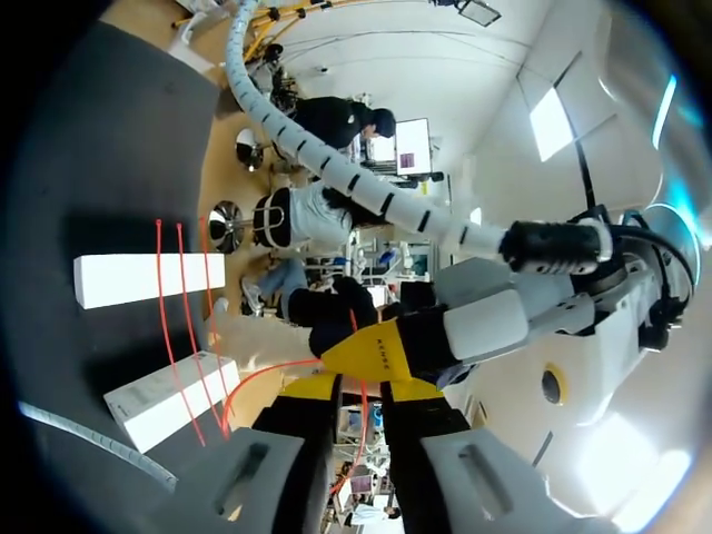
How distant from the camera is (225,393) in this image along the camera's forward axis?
353 millimetres

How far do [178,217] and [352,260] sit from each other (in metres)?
1.542

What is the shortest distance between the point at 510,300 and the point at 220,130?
6.140 feet

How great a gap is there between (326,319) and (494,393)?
9.831 ft

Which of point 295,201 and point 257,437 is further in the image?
point 295,201

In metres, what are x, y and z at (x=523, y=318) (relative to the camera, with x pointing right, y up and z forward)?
(0.058, -0.017, 0.069)

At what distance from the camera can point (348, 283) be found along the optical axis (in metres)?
1.641

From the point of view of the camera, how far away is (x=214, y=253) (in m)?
1.332

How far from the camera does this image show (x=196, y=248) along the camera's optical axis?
41.8 cm

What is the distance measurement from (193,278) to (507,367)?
3.389m

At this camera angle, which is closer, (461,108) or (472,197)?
(461,108)

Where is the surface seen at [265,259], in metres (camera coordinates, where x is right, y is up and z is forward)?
(-0.859, 0.109, 1.963)

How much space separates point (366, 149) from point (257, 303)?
1.678m

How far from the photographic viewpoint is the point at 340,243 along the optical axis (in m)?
1.184

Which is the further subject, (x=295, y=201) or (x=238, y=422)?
(x=238, y=422)

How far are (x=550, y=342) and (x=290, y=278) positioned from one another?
7.887 feet

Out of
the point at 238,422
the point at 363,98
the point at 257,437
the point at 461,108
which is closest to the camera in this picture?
the point at 257,437

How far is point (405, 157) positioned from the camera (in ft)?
6.900

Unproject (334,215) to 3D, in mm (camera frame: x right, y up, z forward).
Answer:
(-133, 271, 1097)

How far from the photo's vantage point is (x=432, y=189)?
5692mm

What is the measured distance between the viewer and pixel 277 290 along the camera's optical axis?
66.10 inches

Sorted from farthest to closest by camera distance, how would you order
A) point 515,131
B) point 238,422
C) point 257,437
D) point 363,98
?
point 515,131 → point 363,98 → point 238,422 → point 257,437

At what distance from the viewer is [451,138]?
3.543 m
